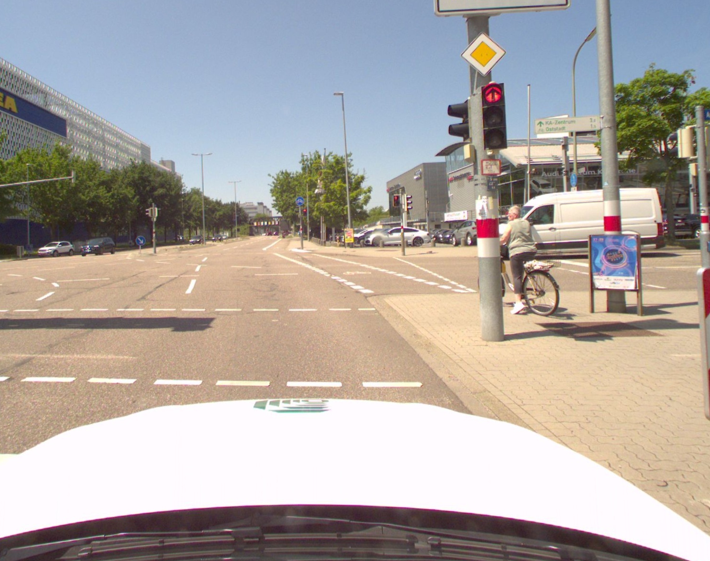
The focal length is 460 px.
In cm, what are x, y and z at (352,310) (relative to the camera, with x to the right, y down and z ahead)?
(-9, 51, 852)

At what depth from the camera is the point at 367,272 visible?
14817mm

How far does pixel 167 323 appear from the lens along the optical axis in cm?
720

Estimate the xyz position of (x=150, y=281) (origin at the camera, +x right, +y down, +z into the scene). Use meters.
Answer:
(-5.97, 0.07, 12.85)

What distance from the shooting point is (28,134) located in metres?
67.4

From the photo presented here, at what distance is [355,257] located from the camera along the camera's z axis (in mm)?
23098

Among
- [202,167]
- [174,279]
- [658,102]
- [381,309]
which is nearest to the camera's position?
[381,309]

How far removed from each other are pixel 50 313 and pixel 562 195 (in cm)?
1728

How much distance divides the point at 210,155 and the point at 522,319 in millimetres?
47113

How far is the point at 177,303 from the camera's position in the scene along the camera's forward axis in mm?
9047

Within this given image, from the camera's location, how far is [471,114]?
20.4 feet

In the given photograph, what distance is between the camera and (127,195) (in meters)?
62.1

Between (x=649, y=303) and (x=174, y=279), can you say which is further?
(x=174, y=279)

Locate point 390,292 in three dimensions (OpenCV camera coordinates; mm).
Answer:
(730, 230, 10646)

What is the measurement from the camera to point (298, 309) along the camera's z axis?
8564mm

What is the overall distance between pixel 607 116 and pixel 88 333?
25390 millimetres

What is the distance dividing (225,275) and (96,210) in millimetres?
53928

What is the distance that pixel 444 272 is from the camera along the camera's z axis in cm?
1475

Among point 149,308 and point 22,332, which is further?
point 149,308

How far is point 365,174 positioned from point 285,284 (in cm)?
2239

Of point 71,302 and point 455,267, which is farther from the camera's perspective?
point 455,267

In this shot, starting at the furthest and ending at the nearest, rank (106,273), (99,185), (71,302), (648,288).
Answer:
1. (99,185)
2. (106,273)
3. (648,288)
4. (71,302)

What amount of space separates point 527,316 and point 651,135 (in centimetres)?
1675
